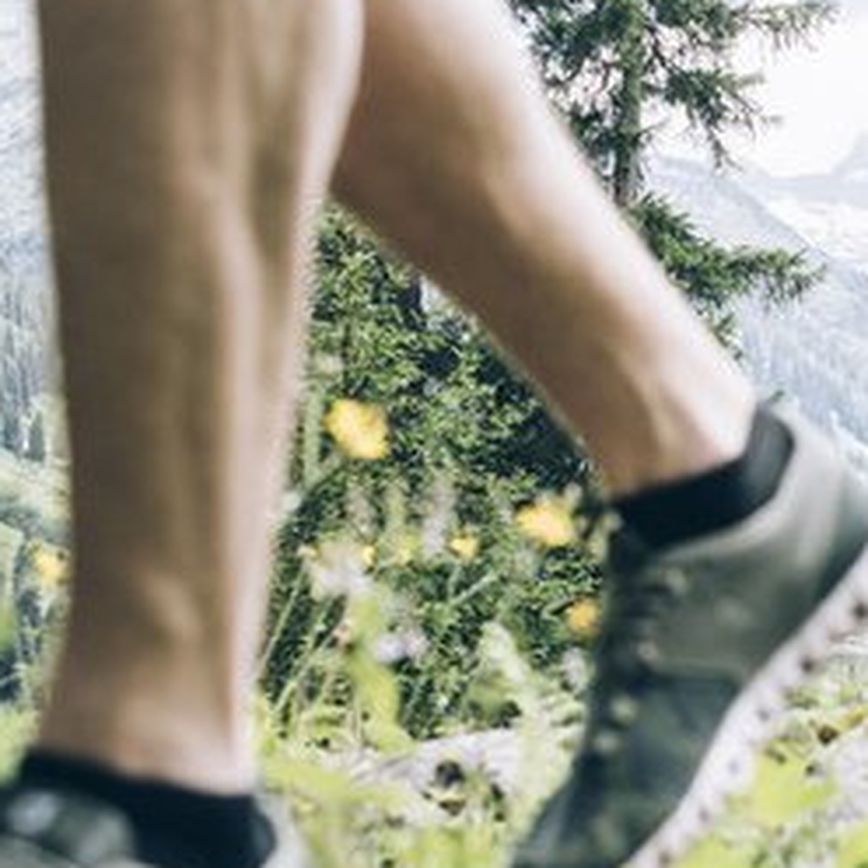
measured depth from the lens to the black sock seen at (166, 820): 3.7 ft
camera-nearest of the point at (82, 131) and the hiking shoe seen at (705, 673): the point at (82, 131)
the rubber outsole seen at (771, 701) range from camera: 4.3 ft
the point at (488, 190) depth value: 4.2 ft
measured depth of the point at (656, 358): 4.3 ft
